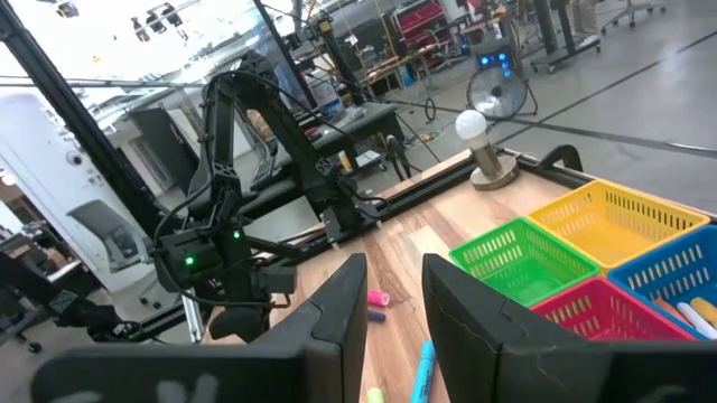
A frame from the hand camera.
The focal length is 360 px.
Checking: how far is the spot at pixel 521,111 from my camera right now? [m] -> 3.586 metres
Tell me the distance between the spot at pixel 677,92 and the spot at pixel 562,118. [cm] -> 73.6 centimetres
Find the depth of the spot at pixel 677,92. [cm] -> 257.9 centimetres
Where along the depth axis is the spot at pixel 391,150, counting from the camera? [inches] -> 68.6 inches
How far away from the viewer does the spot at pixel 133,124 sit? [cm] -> 354.7 centimetres
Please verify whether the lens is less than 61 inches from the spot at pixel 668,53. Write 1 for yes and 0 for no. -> 0
